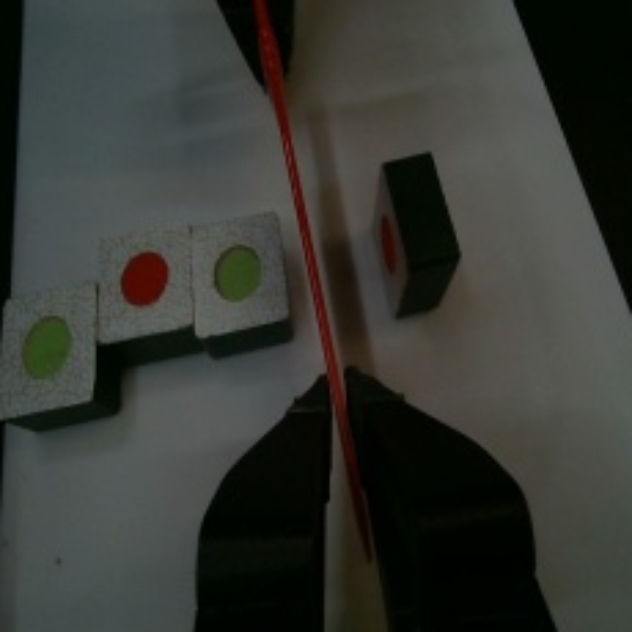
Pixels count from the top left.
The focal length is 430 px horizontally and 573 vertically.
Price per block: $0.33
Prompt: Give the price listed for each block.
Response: Each block is listed at $0.33.

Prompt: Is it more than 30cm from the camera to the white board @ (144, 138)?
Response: No.

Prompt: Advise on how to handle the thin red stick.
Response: Grip it gently but firmly and avoid bending it, since it is long and thin.

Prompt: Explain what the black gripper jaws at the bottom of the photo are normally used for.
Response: They are normally used for grasping and holding objects.

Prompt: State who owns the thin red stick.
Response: Can't tell from the photo.

